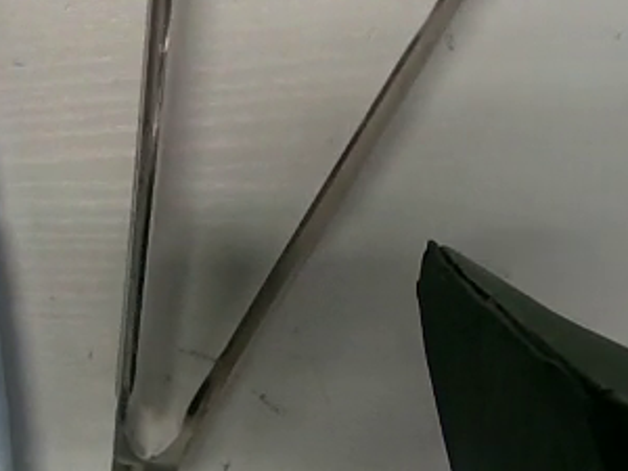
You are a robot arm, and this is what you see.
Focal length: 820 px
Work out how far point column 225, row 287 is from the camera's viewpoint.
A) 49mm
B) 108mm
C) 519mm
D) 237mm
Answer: D) 237mm
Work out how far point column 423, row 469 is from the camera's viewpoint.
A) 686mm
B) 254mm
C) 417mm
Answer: B) 254mm
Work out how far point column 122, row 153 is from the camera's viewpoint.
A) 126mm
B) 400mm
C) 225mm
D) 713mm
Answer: C) 225mm
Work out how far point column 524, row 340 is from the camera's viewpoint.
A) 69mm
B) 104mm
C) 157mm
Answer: B) 104mm
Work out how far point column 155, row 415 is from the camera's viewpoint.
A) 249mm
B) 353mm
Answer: A) 249mm
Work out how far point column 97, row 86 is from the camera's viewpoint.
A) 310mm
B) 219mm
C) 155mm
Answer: B) 219mm
